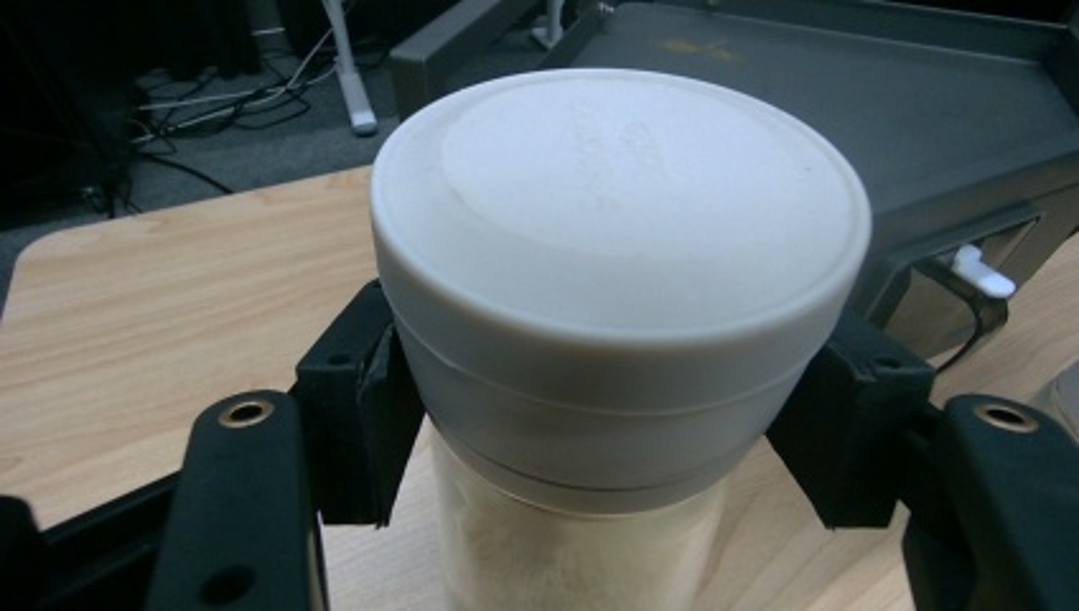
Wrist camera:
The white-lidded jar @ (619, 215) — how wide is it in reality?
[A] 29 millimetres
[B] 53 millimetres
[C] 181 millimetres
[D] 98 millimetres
[B]

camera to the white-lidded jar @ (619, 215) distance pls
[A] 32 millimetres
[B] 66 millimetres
[B]

